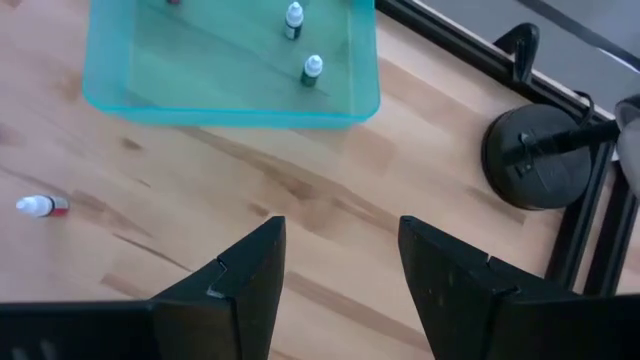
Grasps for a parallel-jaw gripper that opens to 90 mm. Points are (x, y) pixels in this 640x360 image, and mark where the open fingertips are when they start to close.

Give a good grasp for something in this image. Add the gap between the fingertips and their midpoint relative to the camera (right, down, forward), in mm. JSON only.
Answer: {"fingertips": [[293, 69], [327, 81]], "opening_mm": 38, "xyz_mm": [-9, -110, 350]}

